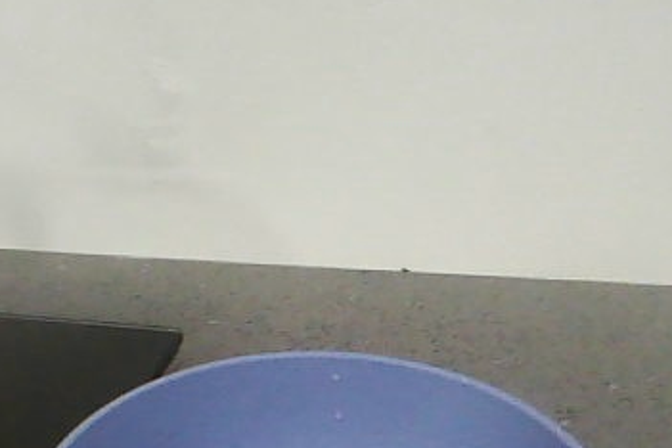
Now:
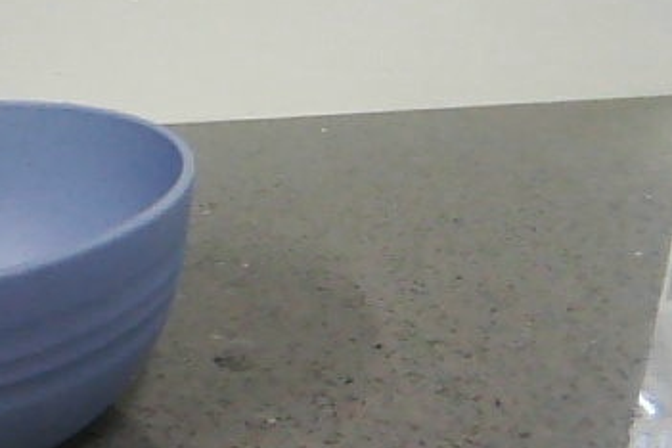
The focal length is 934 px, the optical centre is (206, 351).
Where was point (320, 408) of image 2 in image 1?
out of view
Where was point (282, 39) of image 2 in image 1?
[660, 206]
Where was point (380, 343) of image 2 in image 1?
out of view
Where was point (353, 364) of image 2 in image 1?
out of view
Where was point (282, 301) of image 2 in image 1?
out of view
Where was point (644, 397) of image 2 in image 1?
out of view
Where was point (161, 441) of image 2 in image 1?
out of view
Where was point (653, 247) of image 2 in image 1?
out of view
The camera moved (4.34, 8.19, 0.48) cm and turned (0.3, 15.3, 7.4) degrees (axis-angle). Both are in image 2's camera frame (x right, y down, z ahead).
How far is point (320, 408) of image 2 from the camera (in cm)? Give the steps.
In image 1: out of view, so can't triangulate
Estimated depth ≈ 26.9 cm
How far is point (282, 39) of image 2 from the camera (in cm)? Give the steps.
In image 1: (660, 206)
Lens distortion: small
Without the rotation = (660, 206) rotated by (-0.3, -15.3, -7.4) degrees = (362, 186)
Parallax in y = 186 - 39 = 147 px
Pixels from centre = 186 - 351 = -165 px
Depth = (focal length * move down - pixels from centre * move ahead) / parallax = (934 * 8.19 - (-165) * 0.48) / 147 = (7649.46 - (-79.2)) / 147 = 7728.66 / 147 = 52.6 cm
